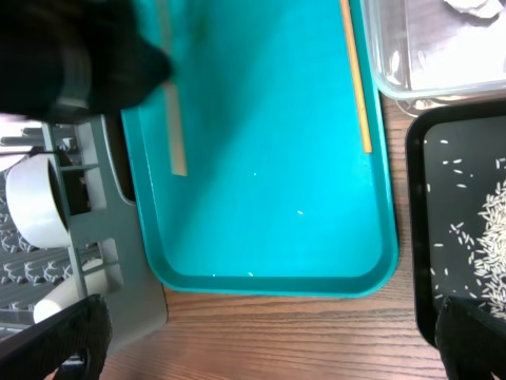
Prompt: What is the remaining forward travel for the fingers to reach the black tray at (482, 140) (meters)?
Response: 0.184

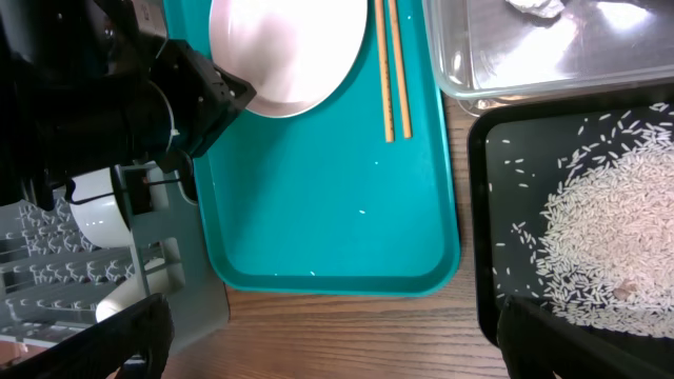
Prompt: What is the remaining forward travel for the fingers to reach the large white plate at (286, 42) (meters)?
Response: 0.312

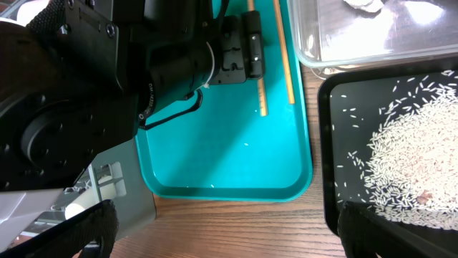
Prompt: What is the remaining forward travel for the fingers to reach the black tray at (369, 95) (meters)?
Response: 0.184

